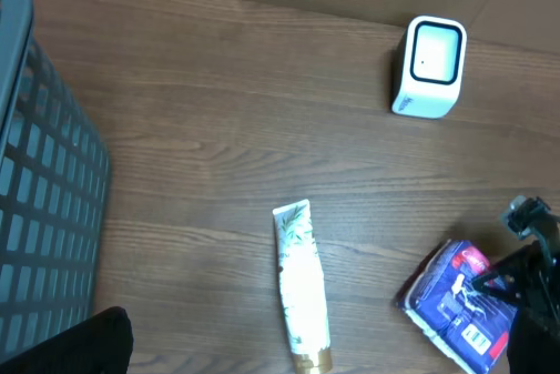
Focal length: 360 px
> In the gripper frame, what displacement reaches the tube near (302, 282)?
1.6 cm left, 21.1 cm down, 28.0 cm forward
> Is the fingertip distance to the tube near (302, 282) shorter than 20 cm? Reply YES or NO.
NO
